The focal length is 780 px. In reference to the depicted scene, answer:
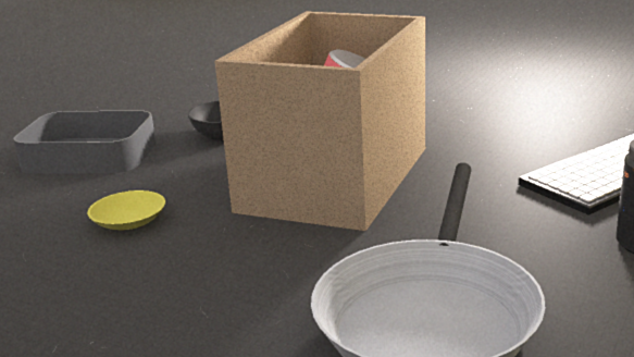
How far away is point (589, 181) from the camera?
1.100 meters

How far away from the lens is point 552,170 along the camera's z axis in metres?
1.142

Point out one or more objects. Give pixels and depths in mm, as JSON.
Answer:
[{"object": "bowl", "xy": [126, 209], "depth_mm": 1135}, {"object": "bin", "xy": [85, 152], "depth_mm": 1262}, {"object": "keyboard", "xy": [603, 163], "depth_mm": 1153}]

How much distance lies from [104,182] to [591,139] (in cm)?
79.1

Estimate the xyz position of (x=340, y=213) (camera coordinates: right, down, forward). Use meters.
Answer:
(0.032, 0.047, 1.046)

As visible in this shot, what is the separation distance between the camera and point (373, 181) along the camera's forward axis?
1.050 m

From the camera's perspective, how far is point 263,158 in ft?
3.471

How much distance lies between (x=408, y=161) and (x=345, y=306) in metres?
0.390

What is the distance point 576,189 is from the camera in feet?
3.533

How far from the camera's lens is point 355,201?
1.030 m

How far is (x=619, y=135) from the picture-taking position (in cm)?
129.6

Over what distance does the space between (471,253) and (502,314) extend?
85mm

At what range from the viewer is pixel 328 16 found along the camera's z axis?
1.254m

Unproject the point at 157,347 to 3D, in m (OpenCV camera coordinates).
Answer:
(-0.167, 0.177, 0.835)
